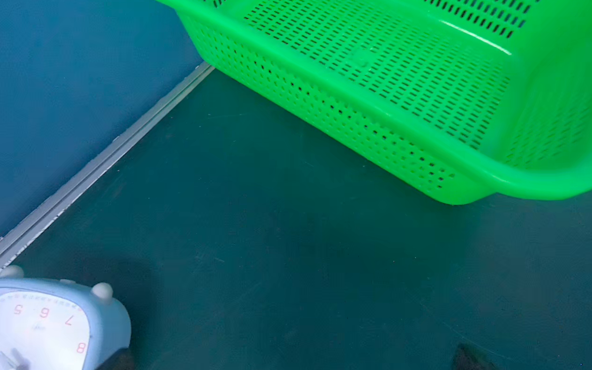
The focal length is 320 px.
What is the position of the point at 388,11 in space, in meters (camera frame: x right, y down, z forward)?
(0.104, -0.184, 0.340)

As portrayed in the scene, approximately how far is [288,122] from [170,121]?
4.28 inches

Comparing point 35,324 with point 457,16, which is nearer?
point 35,324

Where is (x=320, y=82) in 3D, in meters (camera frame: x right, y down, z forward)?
(0.015, -0.060, 0.191)

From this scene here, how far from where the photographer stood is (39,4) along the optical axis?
0.696ft

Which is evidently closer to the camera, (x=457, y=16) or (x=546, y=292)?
(x=546, y=292)

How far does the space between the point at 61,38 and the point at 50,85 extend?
0.036 metres

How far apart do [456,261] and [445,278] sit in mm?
16

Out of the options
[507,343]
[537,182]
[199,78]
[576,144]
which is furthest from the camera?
[199,78]

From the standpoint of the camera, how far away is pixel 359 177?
267mm

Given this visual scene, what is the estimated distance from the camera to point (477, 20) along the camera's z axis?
313 millimetres

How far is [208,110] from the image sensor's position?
29.2 centimetres

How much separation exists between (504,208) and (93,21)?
36.3 centimetres

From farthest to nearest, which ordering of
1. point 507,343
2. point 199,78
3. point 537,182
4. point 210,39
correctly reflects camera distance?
point 199,78 → point 210,39 → point 507,343 → point 537,182

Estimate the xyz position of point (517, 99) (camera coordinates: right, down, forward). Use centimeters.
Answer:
(20.9, -7.6, 29.1)

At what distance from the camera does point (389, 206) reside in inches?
10.16

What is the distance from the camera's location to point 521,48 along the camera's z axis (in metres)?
0.303

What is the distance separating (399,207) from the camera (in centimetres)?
25.8

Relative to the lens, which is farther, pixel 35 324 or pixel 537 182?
pixel 35 324

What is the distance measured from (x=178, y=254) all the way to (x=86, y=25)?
0.186 meters

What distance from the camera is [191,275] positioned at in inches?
9.30

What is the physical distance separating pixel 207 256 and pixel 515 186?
20.2 cm

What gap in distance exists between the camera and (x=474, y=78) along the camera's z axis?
0.996ft
